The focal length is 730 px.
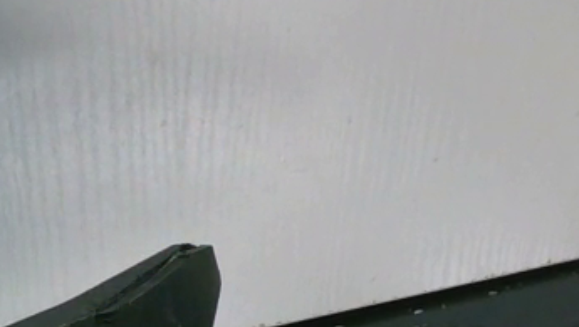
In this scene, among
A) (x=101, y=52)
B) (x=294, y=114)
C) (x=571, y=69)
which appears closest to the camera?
(x=101, y=52)

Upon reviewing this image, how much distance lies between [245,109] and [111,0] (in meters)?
0.054

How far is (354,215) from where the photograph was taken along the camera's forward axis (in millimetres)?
281

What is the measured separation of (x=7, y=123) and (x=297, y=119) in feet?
0.289

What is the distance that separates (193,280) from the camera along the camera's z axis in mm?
142

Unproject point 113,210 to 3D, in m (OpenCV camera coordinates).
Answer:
(-0.053, 0.015, 0.239)

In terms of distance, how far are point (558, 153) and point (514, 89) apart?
0.156 ft

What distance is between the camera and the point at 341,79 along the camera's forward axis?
25.5 cm

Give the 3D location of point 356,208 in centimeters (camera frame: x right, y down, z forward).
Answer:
(2.6, 1.7, 28.0)

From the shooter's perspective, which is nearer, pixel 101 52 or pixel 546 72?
pixel 101 52

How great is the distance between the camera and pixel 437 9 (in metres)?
0.261

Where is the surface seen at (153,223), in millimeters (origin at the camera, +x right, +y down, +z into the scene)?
(-42, 20, 247)

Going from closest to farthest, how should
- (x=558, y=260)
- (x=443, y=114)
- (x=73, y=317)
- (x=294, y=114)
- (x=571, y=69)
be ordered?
(x=73, y=317), (x=294, y=114), (x=443, y=114), (x=571, y=69), (x=558, y=260)

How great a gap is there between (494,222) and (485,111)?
2.20 inches

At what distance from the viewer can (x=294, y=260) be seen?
0.276 meters

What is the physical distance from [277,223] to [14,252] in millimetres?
84

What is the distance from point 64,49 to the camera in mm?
214

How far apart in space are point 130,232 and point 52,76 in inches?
2.20

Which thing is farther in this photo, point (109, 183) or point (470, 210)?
point (470, 210)

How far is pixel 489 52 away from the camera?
27.9 centimetres

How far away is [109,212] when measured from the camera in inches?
9.40

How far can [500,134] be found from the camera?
0.298 m
